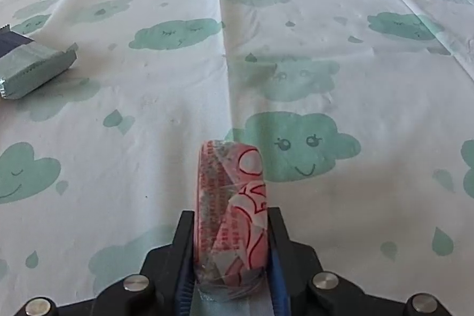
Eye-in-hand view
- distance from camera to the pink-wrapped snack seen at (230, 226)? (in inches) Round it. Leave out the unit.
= 4
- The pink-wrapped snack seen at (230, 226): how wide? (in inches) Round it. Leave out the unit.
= 1
